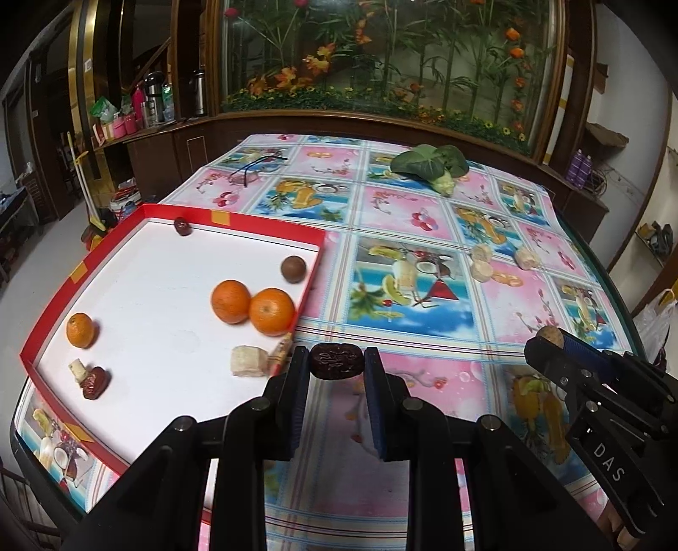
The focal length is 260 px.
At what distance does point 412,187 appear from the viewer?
0.421 meters

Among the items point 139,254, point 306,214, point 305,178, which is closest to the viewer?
point 139,254

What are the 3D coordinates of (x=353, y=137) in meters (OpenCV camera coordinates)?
(0.084, -0.716, 1.109)

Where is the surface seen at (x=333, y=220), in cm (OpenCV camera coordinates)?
(-0.3, -8.4, 32.3)

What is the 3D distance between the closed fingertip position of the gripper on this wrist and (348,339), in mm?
76

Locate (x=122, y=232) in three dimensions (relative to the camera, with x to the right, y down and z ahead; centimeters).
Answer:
(-27.0, -6.8, 24.4)

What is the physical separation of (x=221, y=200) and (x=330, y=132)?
38.62 inches

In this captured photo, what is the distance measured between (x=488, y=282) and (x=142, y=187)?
1831 millimetres

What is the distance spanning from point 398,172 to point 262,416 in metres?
0.496

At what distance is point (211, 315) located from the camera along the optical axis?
0.658 feet

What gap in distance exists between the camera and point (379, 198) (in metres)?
0.377

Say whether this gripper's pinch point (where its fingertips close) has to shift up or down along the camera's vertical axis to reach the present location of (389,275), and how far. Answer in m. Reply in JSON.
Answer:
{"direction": "up", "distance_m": 0.046}

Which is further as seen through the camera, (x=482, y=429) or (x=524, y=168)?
(x=524, y=168)

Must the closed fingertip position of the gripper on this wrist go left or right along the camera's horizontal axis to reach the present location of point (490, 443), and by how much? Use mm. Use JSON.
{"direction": "right", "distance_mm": 44}

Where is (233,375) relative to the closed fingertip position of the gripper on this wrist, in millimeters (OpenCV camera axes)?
(-72, 28, 37)

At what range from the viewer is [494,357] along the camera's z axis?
0.197m

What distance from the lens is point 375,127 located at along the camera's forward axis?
41.59 inches

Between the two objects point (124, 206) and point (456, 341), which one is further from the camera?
point (124, 206)

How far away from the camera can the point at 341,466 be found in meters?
0.136

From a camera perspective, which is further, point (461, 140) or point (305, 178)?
point (461, 140)

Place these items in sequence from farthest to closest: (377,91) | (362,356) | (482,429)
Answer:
(377,91)
(362,356)
(482,429)

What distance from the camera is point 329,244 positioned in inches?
11.32

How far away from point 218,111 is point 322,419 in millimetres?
1533

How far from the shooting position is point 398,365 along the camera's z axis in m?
0.191

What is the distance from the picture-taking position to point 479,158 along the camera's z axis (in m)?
1.058

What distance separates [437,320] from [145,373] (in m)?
0.251

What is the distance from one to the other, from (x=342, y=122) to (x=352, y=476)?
50.56 inches
